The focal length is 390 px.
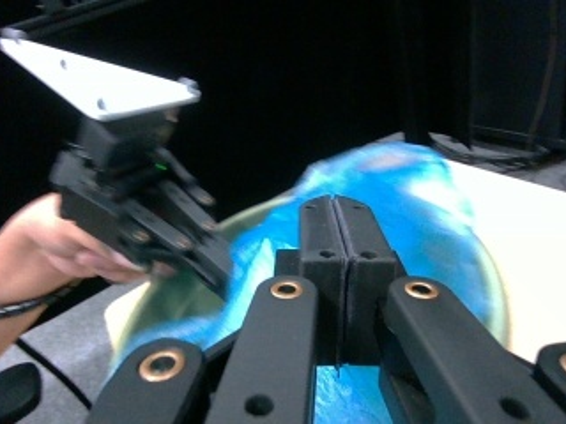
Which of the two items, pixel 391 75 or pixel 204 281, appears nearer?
pixel 204 281

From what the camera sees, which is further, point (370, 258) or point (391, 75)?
point (391, 75)

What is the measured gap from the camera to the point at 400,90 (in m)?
1.599

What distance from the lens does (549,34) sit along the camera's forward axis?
4.167 feet

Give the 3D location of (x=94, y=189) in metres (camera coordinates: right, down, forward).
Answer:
(-0.108, -0.013, 0.222)

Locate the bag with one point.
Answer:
(421,202)

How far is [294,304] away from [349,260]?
0.018 m

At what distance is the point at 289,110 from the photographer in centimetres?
138.0

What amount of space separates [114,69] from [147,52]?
96.4cm

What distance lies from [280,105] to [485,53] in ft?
2.701

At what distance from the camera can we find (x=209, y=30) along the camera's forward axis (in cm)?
113.3

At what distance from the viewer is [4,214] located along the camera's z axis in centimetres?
103.1

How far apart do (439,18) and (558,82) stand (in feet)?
1.622

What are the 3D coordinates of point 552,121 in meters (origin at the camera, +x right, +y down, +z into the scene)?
(1.039, -0.351, 1.442)

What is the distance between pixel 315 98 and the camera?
1.425 meters

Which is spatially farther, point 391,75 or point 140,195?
point 391,75

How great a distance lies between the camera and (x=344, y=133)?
1.551m

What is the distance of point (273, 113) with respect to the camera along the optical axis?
1.350m
